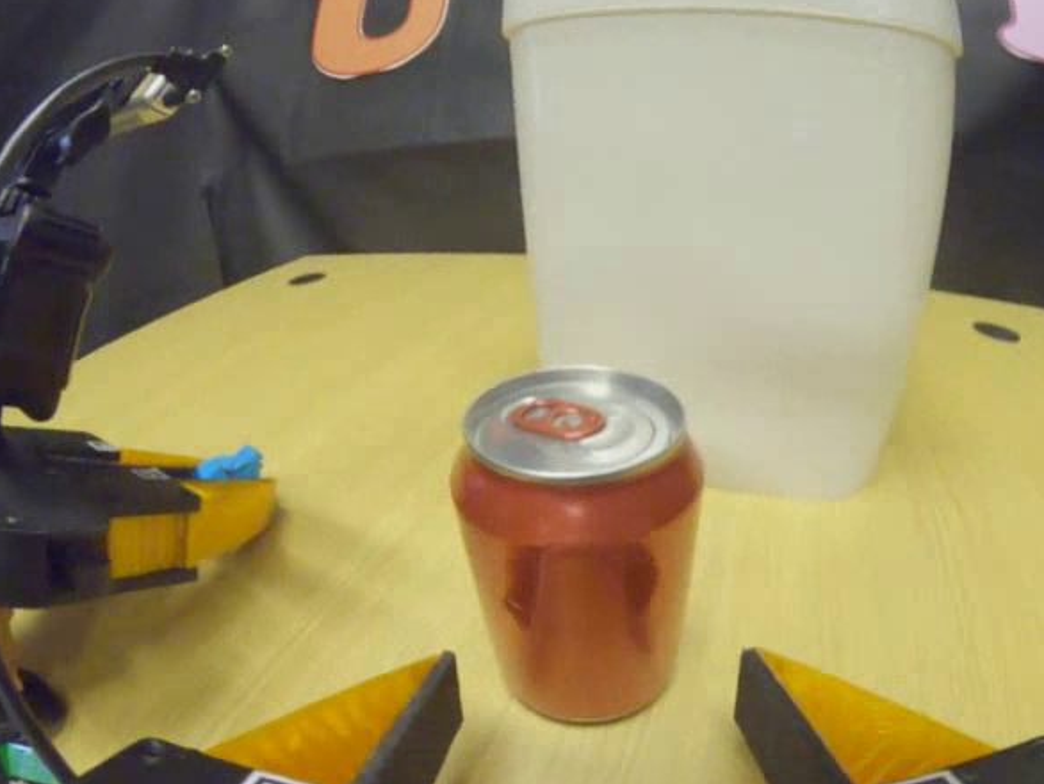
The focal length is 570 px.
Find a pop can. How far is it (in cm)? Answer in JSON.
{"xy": [576, 542], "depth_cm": 12.2}
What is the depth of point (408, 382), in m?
0.398
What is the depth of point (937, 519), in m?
0.251
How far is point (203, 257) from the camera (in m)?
0.846
